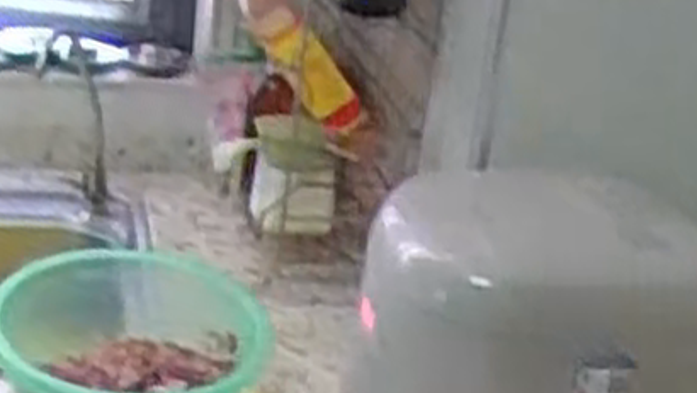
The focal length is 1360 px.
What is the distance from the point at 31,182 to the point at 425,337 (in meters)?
0.593

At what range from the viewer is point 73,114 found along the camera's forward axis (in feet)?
4.804

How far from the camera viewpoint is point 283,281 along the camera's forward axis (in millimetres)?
1347

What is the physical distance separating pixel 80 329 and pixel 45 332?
0.031m

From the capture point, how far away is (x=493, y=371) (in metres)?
1.002

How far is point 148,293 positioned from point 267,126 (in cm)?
29.7

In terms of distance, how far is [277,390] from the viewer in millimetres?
1131

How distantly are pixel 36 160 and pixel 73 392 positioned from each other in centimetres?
55.1

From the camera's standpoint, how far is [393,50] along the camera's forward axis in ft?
4.015

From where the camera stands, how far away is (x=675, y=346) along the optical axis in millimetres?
1071

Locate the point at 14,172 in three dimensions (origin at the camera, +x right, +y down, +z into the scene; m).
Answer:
(-0.365, -0.026, 1.464)

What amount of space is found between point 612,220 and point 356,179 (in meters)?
0.303

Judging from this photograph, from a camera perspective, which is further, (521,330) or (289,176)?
(289,176)

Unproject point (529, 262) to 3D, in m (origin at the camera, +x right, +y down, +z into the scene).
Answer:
(0.148, 0.054, 1.125)

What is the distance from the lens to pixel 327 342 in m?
1.255

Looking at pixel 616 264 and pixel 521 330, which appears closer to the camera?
pixel 521 330

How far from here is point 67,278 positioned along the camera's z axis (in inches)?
45.14

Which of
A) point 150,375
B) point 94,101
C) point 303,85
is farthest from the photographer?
point 94,101

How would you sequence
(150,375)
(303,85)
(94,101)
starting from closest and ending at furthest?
(150,375) → (303,85) → (94,101)

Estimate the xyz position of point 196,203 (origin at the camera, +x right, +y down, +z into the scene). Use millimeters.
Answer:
(-162, 7, 1439)

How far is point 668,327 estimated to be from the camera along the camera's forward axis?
41.96 inches

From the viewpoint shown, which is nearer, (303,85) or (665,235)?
(665,235)
